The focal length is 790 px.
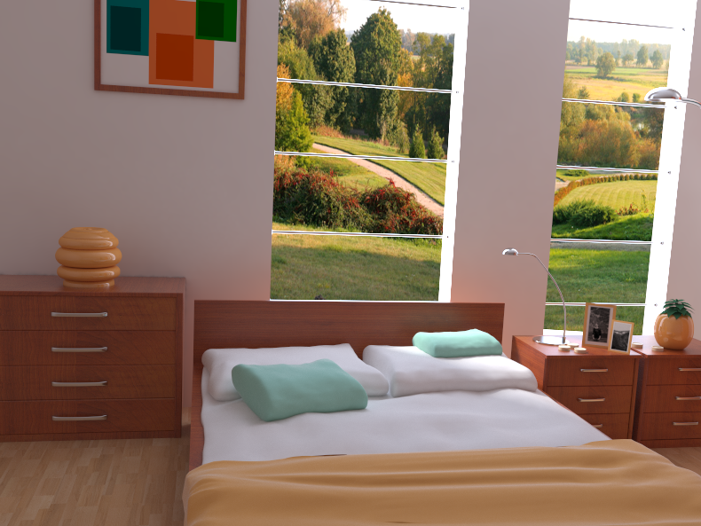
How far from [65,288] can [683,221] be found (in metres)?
3.04

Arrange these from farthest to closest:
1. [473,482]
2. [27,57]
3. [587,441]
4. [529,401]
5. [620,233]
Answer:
[620,233]
[27,57]
[529,401]
[587,441]
[473,482]

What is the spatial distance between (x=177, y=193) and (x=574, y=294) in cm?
352

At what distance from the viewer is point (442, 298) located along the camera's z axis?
402cm

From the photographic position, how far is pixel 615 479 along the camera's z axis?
2.19 m

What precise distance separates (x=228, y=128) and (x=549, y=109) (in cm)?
156

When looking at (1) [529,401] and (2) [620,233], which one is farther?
(2) [620,233]

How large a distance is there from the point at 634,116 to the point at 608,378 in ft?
10.1

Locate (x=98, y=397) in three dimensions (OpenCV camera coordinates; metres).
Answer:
(-1.03, 0.55, 3.25)

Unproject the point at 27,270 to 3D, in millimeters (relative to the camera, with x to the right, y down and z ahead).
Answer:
(-1425, 32, 3517)

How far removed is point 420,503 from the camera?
2.00 m

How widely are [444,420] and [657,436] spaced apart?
127cm

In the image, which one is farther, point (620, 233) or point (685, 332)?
point (620, 233)

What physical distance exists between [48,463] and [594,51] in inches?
183

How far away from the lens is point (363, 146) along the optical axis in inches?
229

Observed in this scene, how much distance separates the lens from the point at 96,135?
349 centimetres

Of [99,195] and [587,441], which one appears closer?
[587,441]

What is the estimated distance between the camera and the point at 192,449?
2.45 meters

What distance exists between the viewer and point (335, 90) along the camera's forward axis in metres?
5.73

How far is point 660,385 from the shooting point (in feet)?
11.1

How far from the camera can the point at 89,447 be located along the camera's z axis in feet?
10.4

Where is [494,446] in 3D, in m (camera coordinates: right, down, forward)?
(0.45, 0.58, 2.46)

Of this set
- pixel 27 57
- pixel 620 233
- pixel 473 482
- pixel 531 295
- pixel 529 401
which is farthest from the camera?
pixel 620 233
